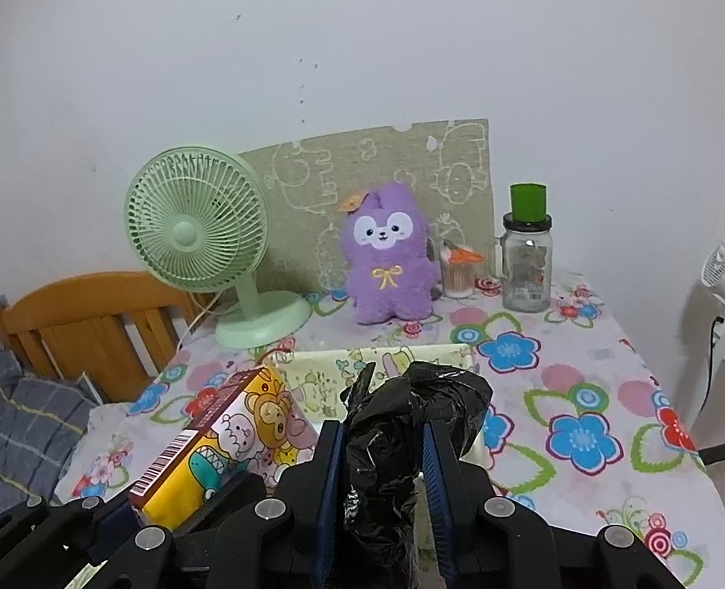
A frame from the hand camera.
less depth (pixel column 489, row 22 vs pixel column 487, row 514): pixel column 487, row 514
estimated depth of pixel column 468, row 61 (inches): 21.2
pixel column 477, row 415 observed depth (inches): 5.4
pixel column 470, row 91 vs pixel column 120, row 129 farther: pixel column 120, row 129
